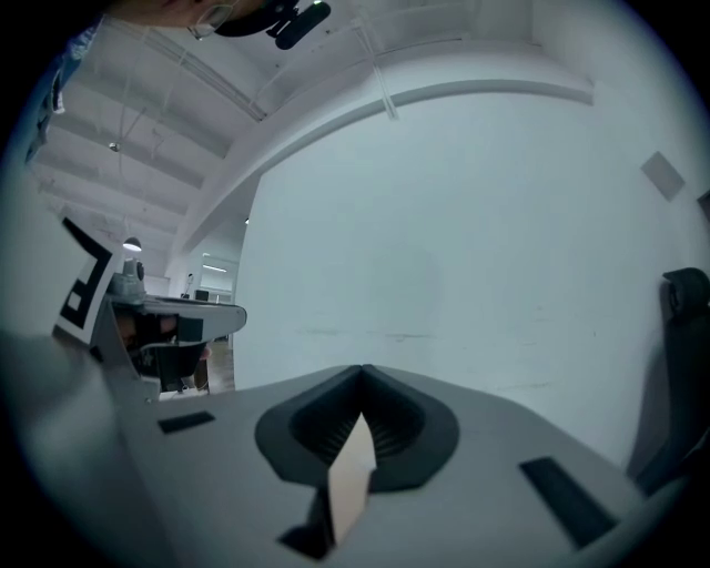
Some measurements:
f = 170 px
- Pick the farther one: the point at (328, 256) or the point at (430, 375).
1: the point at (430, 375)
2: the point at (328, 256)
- 2
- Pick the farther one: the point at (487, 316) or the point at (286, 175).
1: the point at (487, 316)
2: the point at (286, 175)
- 2
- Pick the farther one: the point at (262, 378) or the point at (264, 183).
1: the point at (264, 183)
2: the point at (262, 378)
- 1
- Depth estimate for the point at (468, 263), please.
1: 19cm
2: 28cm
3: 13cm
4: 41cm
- 4
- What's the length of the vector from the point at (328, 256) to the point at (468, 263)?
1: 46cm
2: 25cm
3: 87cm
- 1
